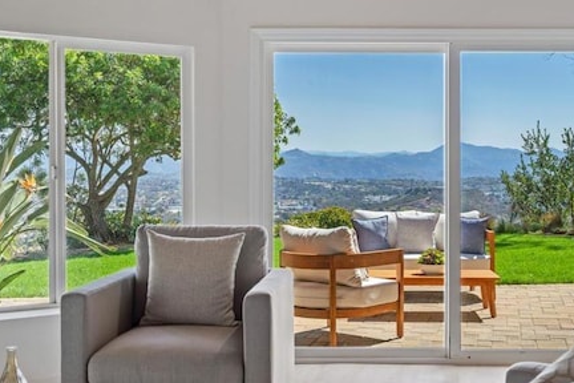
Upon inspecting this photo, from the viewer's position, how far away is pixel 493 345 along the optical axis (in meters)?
4.92

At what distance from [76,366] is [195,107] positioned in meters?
2.06

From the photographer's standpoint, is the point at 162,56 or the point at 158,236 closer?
the point at 158,236

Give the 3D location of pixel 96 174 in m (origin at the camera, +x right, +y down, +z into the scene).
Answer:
(-1.07, -0.09, 4.70)

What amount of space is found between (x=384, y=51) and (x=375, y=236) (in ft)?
3.65

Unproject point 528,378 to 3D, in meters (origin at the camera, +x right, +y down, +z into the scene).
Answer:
(0.60, 0.46, 2.05)

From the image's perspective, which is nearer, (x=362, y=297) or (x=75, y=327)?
(x=75, y=327)

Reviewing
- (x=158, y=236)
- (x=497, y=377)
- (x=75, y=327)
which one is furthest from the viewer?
(x=497, y=377)

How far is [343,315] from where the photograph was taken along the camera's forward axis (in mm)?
4905

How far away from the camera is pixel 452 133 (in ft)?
16.1

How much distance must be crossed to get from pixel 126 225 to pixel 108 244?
15 cm

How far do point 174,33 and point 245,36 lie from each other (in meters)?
0.41

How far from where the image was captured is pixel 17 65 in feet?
14.6

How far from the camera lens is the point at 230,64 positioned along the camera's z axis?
4.86 meters

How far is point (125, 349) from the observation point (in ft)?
10.4

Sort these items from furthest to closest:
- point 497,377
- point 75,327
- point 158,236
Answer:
point 497,377 → point 158,236 → point 75,327

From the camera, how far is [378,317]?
493cm

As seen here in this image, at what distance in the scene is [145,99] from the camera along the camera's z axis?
481cm

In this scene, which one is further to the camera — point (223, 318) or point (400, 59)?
point (400, 59)

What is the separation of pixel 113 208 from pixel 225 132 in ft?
2.54

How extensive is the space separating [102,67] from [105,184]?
2.16 ft

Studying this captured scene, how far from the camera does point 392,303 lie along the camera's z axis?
194 inches

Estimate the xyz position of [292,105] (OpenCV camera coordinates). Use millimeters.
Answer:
(36, -518, 5004)
